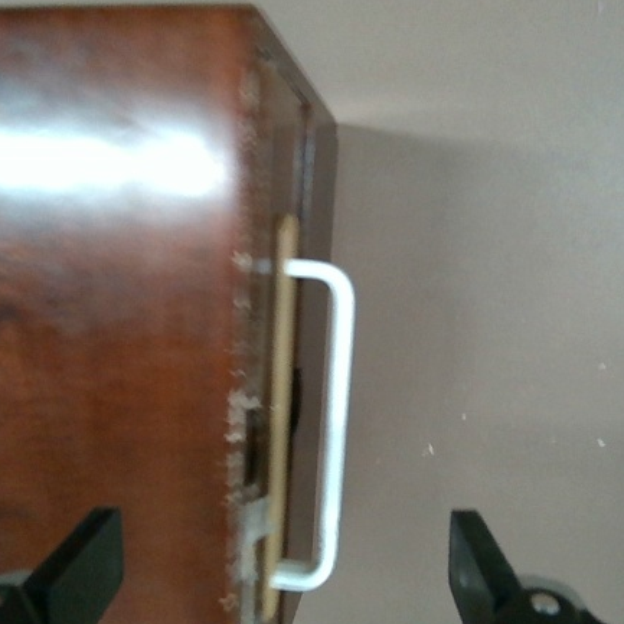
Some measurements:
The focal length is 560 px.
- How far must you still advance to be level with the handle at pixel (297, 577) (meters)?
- 0.112 meters along the approach axis.
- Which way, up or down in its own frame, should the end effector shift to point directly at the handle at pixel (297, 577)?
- Go down.
